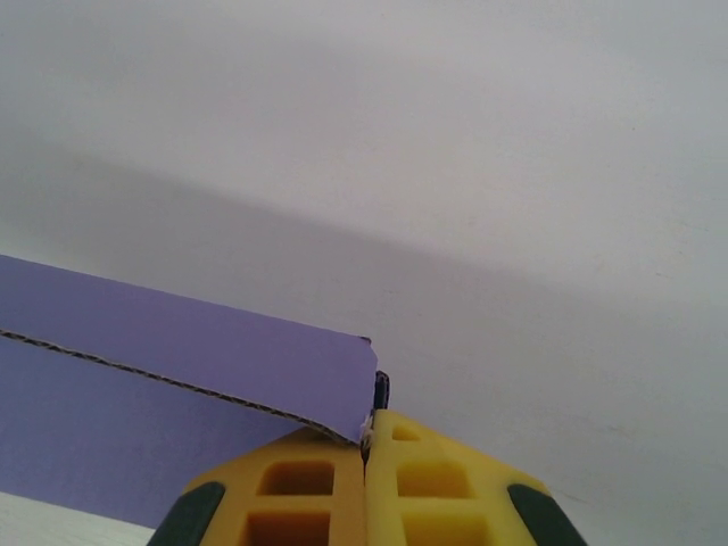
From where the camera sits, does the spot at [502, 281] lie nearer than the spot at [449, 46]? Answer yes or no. yes
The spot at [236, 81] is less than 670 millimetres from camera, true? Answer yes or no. yes
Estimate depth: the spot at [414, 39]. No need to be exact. approx. 272 millimetres
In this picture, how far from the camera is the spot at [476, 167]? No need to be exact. approx. 241 millimetres
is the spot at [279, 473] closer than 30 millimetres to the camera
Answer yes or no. no
